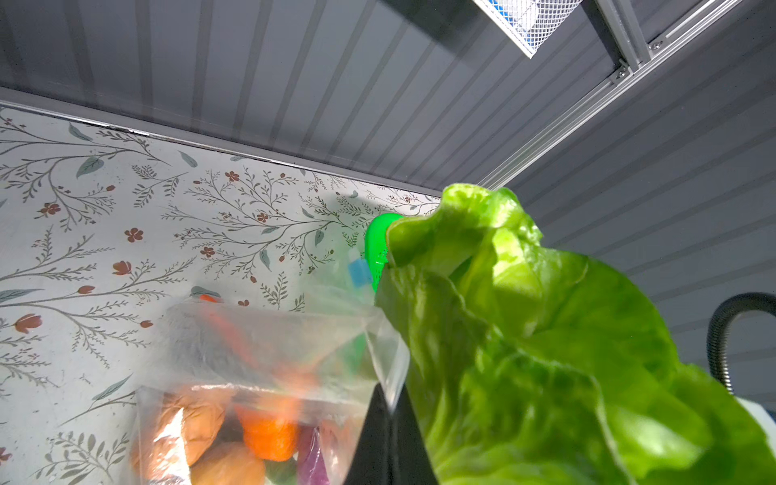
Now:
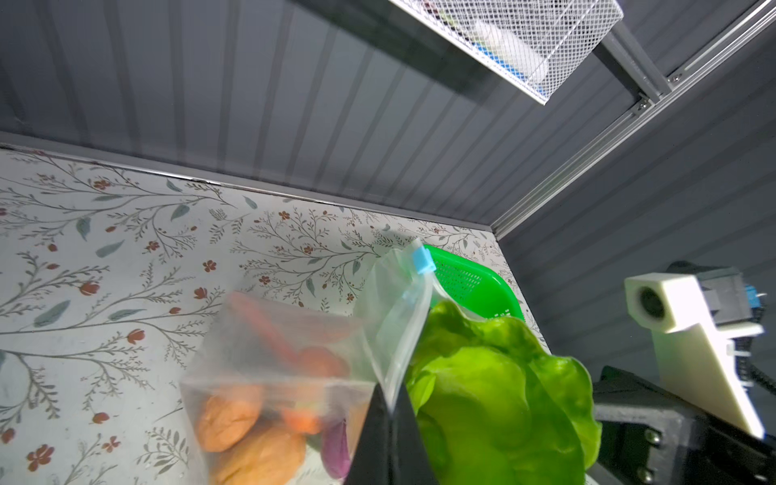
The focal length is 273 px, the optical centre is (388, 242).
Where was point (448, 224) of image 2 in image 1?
[420, 193]
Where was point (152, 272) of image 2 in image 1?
[51, 242]
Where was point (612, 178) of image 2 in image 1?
[585, 150]
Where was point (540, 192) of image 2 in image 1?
[514, 162]
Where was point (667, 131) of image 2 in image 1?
[642, 103]
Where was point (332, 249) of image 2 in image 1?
[291, 217]
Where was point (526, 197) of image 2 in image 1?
[500, 167]
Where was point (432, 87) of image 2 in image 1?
[407, 30]
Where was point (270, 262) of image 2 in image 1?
[215, 230]
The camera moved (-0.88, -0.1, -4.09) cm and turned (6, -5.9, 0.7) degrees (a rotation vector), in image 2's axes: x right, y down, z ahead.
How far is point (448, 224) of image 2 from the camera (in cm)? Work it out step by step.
Same point in image 1: (420, 193)
Lens distortion: small
Without the rotation = (420, 193) rotated by (-6, 5.9, -0.7) degrees = (448, 221)
Parallax in y = 221 - 224 = -3 px, too small to triangulate
Depth ≈ 73.2 cm
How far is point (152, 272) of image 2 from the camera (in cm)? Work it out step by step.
Same point in image 1: (51, 242)
Lens distortion: small
Without the rotation = (51, 242) rotated by (-6, 5.9, -0.7) degrees = (113, 273)
Parallax in x = 113 - 152 = -39 px
Pixels from centre = 113 - 388 = -275 px
Depth = (focal length · move right - pixels from centre · move ahead) / parallax = (273 · (-0.88) - (-275) · (-4.09)) / (-39) = (-240.24 - 1124.75) / (-39) = -1364.99 / (-39) = 35.0 cm
